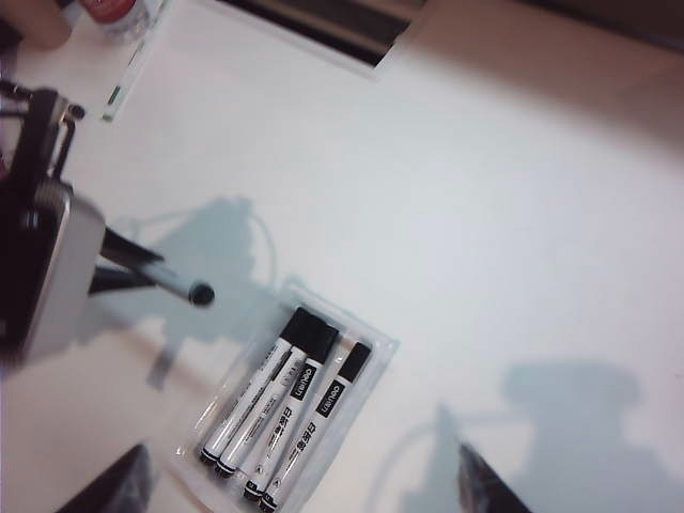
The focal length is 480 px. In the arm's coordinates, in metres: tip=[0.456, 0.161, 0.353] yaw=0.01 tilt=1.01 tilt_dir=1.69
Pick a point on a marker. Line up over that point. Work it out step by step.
Marker: at (297, 326)
Spot straight below the gripper: (410, 482)
Offset right in the image ~ -0.091 m
Offset up in the image ~ 0.118 m
Image right, in the arm's axes = (cos(yaw), sin(yaw)) = (cos(0.01), sin(0.01)) = (1.000, 0.010)
Image up, in the arm's axes = (-sin(yaw), cos(yaw)) = (-0.010, 1.000)
Move = offset right * image right + offset up * image up = -0.091 * (1.000, 0.010) + 0.118 * (-0.010, 1.000) = (-0.092, 0.117) m
Goal = tip + move = (0.456, 0.161) + (-0.092, 0.117) = (0.364, 0.278) m
Distance to move = sqrt((-0.092)**2 + 0.117**2) = 0.149 m
Lined up before moving (within 0.02 m)? 0.149 >= 0.02, so no
